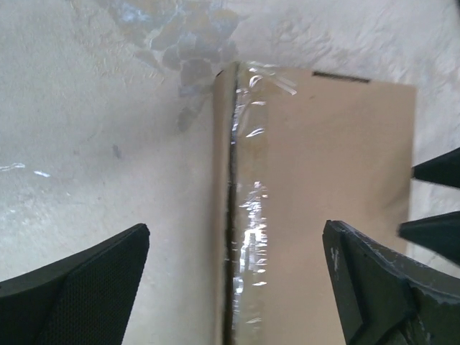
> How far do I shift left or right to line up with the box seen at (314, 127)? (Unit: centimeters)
5.4 cm to the right, approximately.
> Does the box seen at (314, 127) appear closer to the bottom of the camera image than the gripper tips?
No.
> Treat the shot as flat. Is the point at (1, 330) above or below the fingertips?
The point at (1, 330) appears below the fingertips in the shot.
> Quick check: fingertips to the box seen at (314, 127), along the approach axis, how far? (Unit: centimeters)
11.0 cm from the fingertips.
